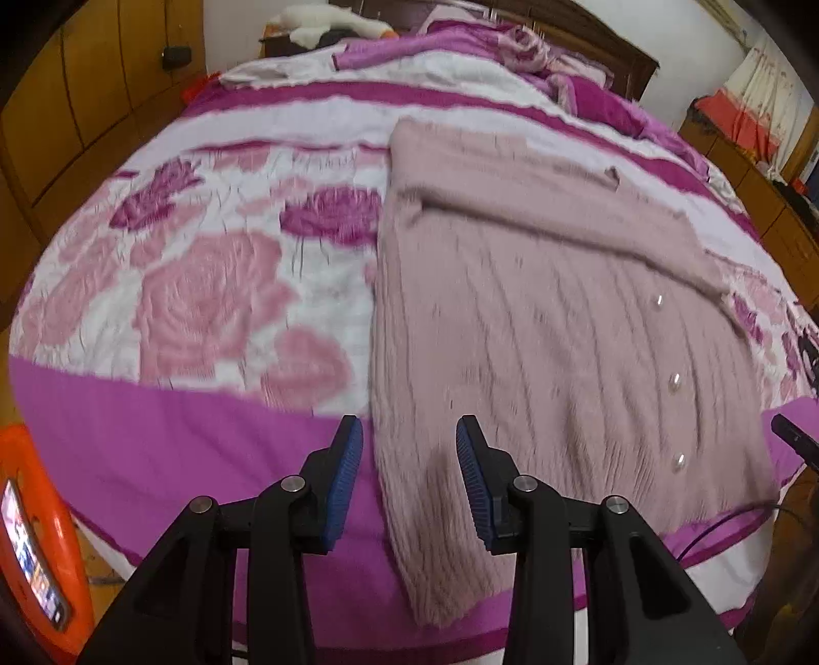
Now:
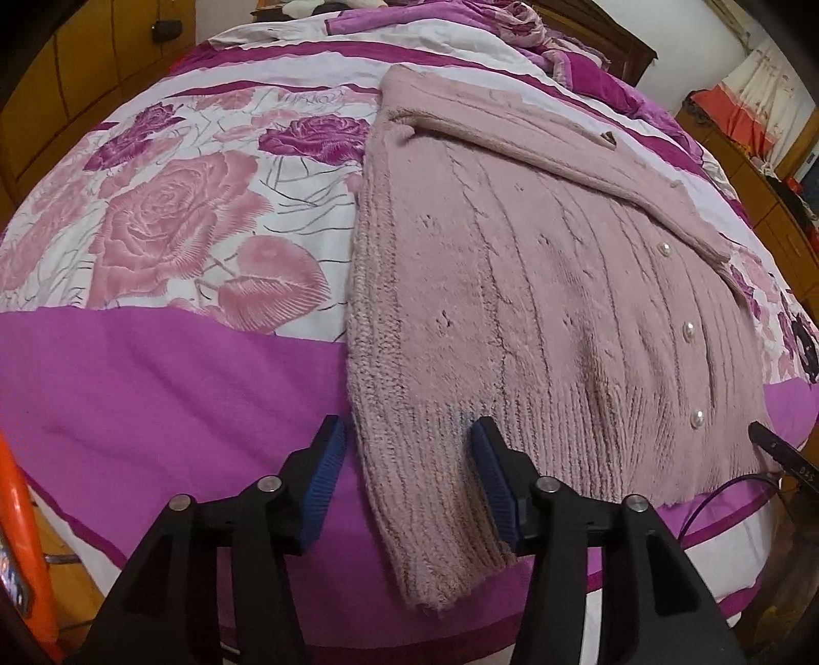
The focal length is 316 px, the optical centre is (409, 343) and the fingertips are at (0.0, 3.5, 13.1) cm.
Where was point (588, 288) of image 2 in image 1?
[575, 359]
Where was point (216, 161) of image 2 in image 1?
[242, 241]
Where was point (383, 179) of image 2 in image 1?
[395, 269]
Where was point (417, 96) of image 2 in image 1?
[424, 161]
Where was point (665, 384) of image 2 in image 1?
[646, 436]
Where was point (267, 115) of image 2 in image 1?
[284, 184]
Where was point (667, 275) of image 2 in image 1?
[658, 327]
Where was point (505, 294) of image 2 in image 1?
[499, 376]
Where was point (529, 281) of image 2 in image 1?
[521, 360]
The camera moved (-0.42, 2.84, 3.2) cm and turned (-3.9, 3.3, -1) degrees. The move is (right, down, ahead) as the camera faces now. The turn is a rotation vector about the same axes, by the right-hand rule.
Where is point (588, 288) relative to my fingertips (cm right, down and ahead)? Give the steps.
Same point in image 1: (575, 359)
Lens distortion: too large to triangulate
Depth by eye ≈ 14.9 cm
Right of the camera ≈ 9.6 cm
Down from the camera ≈ -3.0 cm
Offset = (right, down, depth) - fingertips = (9.6, -3.0, 14.9) - (0.0, 3.5, 13.1) = (9.6, -6.5, 1.8) cm
Between the fingers? no
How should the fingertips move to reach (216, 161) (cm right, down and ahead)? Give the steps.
Same point in image 1: (242, 241)
Lens distortion: too large to triangulate
Depth by eye ≈ 15.0 cm
Right of the camera ≈ -12.4 cm
Down from the camera ≈ -11.7 cm
Offset = (right, down, depth) - fingertips = (-12.4, -11.7, 15.0) - (0.0, 3.5, 13.1) = (-12.4, -15.2, 1.9) cm
Between the fingers? no
